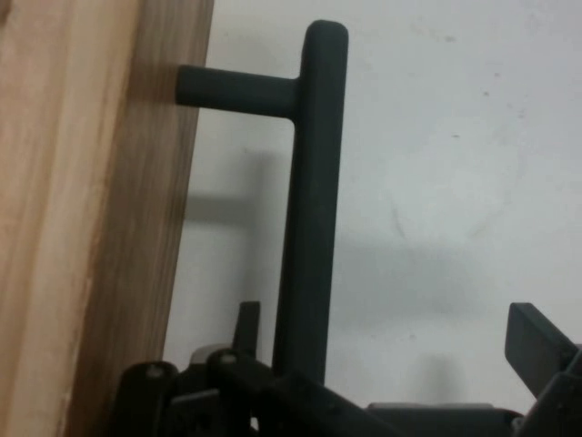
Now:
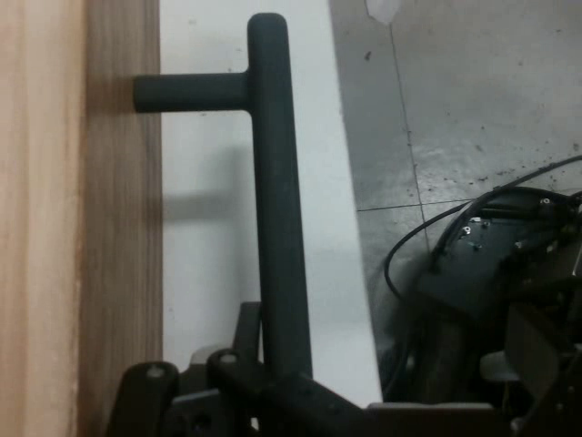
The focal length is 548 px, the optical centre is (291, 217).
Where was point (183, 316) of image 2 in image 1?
[424, 340]
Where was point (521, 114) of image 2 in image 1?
out of view
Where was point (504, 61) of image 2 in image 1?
out of view
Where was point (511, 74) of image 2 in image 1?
out of view
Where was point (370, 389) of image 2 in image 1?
out of view
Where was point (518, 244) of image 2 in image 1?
out of view
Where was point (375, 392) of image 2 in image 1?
out of view
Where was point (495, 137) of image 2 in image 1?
out of view
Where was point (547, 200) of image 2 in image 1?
out of view
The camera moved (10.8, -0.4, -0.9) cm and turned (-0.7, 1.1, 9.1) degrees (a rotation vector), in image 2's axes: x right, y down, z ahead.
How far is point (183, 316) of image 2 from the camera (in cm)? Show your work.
Match in image 1: (424, 340)
Lens distortion: small
Without the rotation = (424, 340) rotated by (0.7, -1.1, -9.1) degrees = (430, 311)
Shift in x = 430 - 183 = 247 px
Pixels from centre = 430 - 291 = 139 px
Depth = (focal length × move right - pixels from centre × move ahead) / shift = (548 × 10.8 - 139 × (-0.9)) / 247 = (5918.4 - (-125.1)) / 247 = 6043.5 / 247 = 24.5 cm
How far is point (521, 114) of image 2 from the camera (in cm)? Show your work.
Match in image 1: out of view, so can't triangulate
Estimated depth ≈ 88.7 cm
